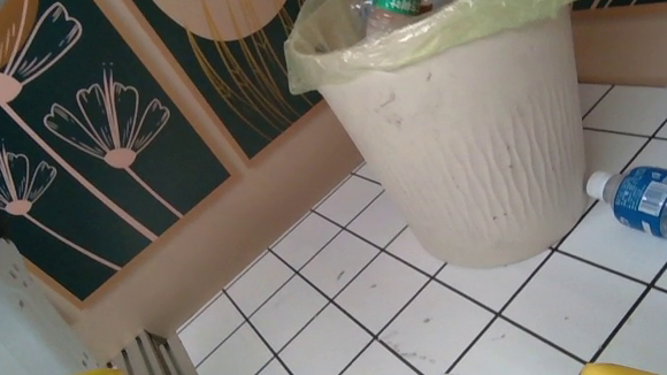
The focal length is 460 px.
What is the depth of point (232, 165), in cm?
77.8
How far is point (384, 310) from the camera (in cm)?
55.1
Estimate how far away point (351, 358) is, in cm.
52.4
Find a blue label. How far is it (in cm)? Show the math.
Pixel: (645, 190)
Endpoints: (633, 227), (661, 168)
Size in the image = sqrt((661 - 633)**2 + (227 - 168)**2) = 65 px
Actual size ~ 6.1 cm
Distance from the camera = focal length * actual size / size in the image = 460 * 6.1 / 65 = 43.2 cm
